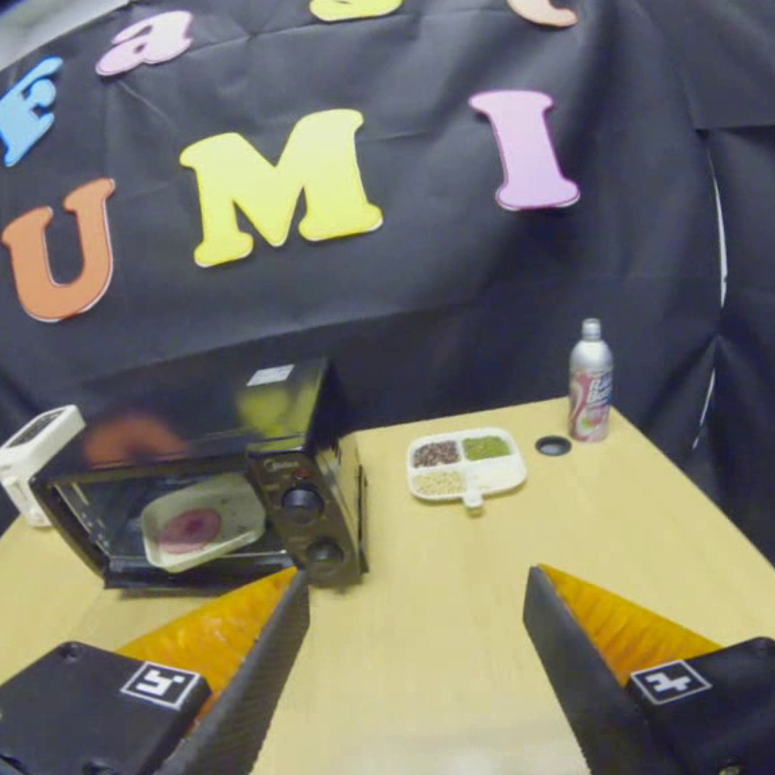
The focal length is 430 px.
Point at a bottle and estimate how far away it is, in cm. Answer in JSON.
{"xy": [594, 358], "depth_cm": 56.4}
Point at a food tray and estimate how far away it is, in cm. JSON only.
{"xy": [450, 472], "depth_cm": 57.7}
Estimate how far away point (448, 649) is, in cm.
33.5
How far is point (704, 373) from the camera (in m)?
0.81
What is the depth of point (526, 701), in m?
0.27
